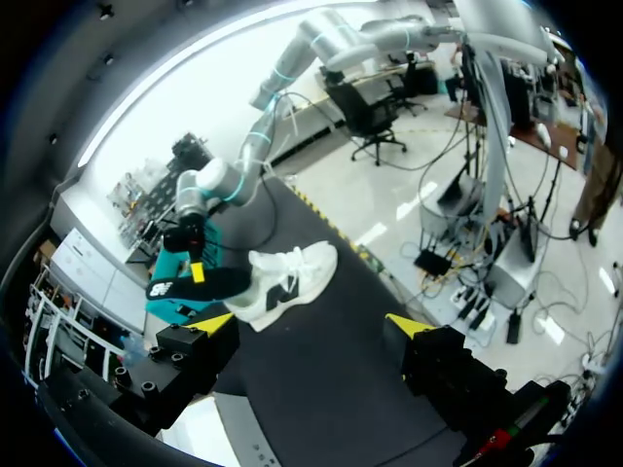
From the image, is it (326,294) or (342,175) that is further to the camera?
(342,175)

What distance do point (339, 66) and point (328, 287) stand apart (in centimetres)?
54.2

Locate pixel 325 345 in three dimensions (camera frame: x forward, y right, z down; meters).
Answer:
(0.379, 0.028, 0.218)

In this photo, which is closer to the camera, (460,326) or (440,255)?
(460,326)

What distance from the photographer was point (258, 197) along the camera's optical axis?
979mm

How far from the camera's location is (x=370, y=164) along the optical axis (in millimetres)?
2122

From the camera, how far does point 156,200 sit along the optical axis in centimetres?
238.1

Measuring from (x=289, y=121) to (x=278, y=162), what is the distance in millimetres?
764

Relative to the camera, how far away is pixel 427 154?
5.927ft

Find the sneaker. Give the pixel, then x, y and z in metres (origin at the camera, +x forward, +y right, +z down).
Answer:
(288, 283), at (0.440, -0.051, 0.098)

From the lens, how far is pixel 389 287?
3.720 ft

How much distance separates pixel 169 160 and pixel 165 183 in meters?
0.460

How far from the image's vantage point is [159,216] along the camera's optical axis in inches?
98.77

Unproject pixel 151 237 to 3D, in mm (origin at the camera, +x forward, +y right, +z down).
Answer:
(2228, -2237, -13)

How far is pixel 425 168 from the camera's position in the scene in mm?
1679

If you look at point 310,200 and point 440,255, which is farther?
point 310,200

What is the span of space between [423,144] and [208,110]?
9.804ft

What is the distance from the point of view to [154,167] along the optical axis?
2.188 metres
